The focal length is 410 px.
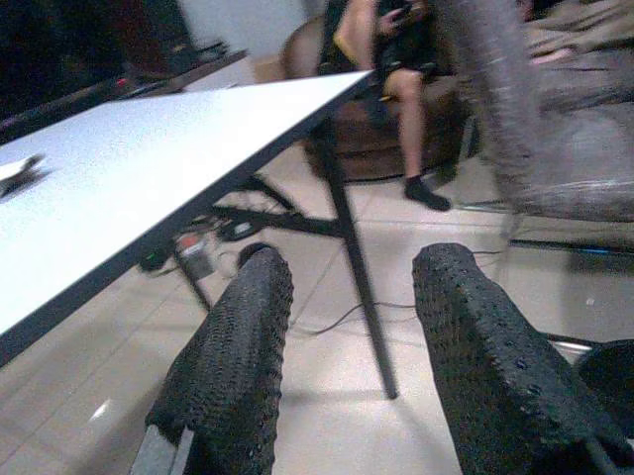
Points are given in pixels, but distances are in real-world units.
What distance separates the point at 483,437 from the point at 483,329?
0.02 meters

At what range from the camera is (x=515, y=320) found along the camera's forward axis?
2.65 inches

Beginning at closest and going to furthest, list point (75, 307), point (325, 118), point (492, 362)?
point (492, 362) → point (75, 307) → point (325, 118)

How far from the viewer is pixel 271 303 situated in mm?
77

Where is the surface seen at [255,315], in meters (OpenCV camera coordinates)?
(-0.011, 0.014, 0.071)

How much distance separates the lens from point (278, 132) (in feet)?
1.48

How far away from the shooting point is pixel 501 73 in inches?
26.18

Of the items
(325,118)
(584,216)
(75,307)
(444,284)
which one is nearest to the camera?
(444,284)

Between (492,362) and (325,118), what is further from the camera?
(325,118)

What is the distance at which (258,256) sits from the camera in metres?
0.10

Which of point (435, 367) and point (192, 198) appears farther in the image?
point (192, 198)

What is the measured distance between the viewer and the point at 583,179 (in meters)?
0.70

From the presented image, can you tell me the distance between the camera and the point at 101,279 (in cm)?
30.0

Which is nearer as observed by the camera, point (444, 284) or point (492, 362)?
point (492, 362)

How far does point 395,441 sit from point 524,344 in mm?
878

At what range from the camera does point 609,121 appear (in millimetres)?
848

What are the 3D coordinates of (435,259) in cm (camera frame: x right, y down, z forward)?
(2.6, 0.6, 9.1)

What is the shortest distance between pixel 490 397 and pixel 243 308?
0.142 feet

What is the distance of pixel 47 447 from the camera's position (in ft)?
3.32

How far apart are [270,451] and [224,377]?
19mm

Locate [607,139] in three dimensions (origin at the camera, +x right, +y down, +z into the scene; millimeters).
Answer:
(575, -191, 794)

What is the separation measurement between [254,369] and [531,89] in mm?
1004
